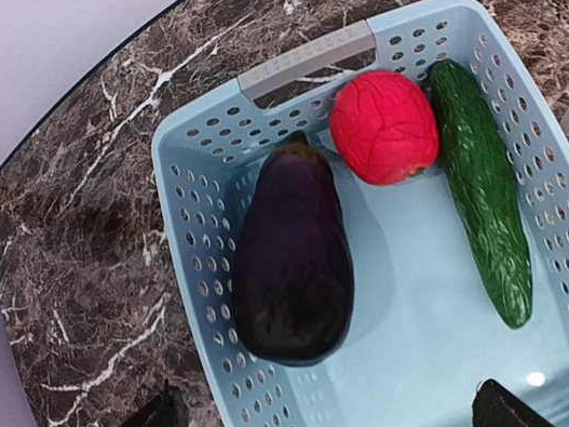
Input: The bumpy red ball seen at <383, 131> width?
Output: 0.060 meters.
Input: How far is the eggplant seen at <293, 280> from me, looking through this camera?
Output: 0.184 meters.
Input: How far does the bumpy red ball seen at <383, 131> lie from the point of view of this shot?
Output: 0.195 meters.
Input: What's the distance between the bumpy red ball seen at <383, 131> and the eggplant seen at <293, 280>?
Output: 0.092 meters.
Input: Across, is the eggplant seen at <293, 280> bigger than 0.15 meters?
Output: Nope.
